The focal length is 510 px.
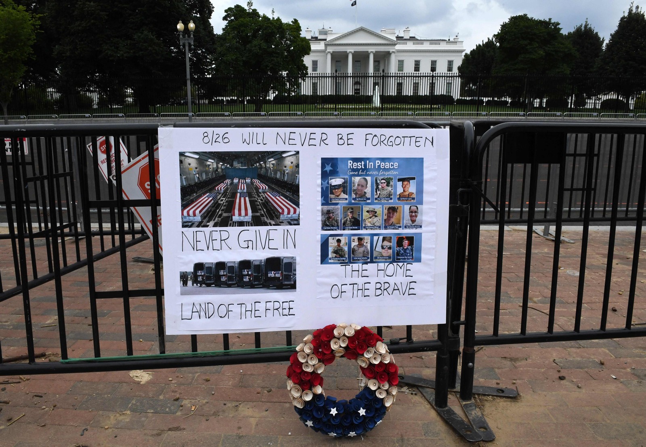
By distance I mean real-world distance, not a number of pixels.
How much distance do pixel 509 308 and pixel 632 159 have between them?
2.71 m

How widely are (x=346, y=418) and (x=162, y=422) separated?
114cm

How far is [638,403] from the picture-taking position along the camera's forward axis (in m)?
3.36

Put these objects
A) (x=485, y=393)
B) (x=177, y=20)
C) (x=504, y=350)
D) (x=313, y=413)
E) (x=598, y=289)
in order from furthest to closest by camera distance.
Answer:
1. (x=177, y=20)
2. (x=598, y=289)
3. (x=504, y=350)
4. (x=485, y=393)
5. (x=313, y=413)

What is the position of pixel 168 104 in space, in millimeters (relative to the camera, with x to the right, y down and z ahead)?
(-10788, -8356, 35625)

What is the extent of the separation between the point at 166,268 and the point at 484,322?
3011mm

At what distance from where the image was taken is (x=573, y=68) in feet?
209

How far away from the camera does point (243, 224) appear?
112 inches

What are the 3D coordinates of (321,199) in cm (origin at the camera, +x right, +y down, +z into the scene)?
(-1, -14, 287)

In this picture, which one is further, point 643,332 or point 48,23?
point 48,23

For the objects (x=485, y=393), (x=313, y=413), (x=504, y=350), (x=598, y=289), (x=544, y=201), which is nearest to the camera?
(x=313, y=413)

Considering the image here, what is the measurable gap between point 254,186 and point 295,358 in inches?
39.8

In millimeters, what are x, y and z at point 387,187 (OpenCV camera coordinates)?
(367, -204, 2900)

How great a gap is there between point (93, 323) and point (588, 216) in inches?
125

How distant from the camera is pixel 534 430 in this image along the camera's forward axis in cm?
307

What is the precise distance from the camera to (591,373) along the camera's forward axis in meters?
3.77

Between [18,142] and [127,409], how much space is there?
2.04 meters

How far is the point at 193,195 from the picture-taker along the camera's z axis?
283cm

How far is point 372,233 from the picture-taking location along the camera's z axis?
293cm

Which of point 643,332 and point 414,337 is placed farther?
point 414,337

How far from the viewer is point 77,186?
28.1ft

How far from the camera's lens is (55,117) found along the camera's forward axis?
1248 inches

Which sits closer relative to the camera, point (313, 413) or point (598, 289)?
point (313, 413)
